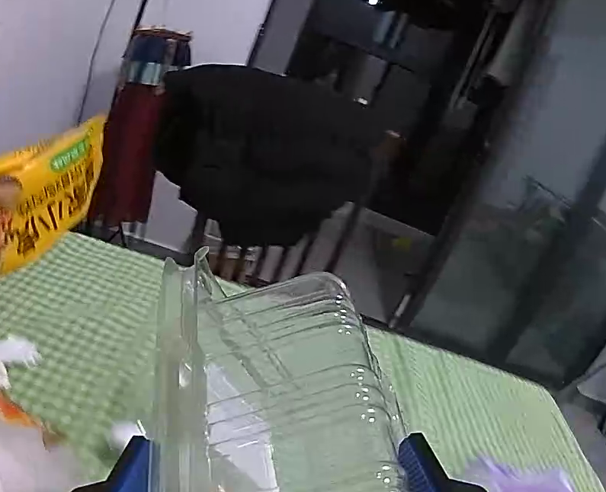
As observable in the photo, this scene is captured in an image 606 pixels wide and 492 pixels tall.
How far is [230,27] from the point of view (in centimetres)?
164.8

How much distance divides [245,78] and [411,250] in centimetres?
246.7

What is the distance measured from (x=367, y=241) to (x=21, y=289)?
2975 millimetres

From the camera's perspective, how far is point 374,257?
308.5 centimetres

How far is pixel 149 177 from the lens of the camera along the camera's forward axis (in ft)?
5.504

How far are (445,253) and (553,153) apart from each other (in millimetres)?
713

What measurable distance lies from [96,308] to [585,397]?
286.6 cm

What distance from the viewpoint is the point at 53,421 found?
330 mm

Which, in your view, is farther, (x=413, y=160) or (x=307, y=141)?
(x=413, y=160)

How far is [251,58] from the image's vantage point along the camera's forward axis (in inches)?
68.70

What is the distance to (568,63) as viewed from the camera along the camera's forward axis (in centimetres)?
175.8

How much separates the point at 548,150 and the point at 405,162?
164.4cm

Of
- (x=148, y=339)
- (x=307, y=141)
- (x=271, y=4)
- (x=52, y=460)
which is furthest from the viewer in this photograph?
(x=271, y=4)

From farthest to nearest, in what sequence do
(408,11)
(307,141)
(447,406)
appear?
(408,11), (307,141), (447,406)

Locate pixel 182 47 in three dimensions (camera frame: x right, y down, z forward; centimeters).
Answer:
(-39.9, -69.7, 148.9)

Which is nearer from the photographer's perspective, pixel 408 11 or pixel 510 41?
pixel 510 41

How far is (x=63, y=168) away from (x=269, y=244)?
790mm

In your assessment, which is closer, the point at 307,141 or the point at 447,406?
the point at 447,406

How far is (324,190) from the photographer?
1.023 meters

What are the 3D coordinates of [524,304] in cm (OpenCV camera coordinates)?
(116.3, 26.9, 226.1)

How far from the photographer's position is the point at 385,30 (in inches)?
125.71

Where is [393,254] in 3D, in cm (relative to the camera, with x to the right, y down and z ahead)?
(63.3, 5.3, 325.9)

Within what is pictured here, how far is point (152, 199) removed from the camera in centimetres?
185.4
